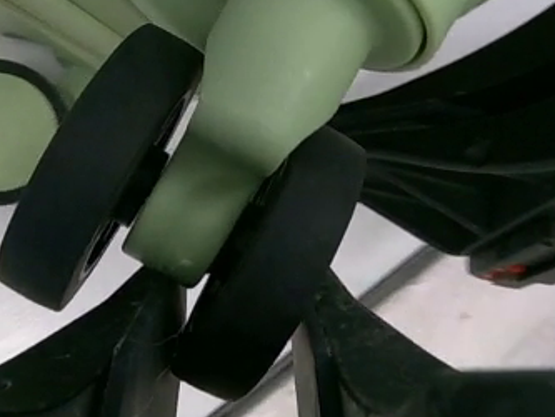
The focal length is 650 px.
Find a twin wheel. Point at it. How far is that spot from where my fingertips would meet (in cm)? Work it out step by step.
Where the fingertips would meet: at (239, 252), depth ≈ 14.9 cm
Twin wheel: at (90, 192), depth ≈ 10.7 cm
Ahead = object depth - fingertip depth = 10.7 - 14.9 = -4.2 cm
Right of the fingertips ≈ -2.3 cm
Down from the fingertips ≈ -1.4 cm
Distance = √(ahead² + right² + down²) = √((-4.2)² + (-2.3)² + (-1.4)²) = 5.0 cm
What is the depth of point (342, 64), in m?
0.108
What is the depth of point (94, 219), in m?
0.107
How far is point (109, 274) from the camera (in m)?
0.308
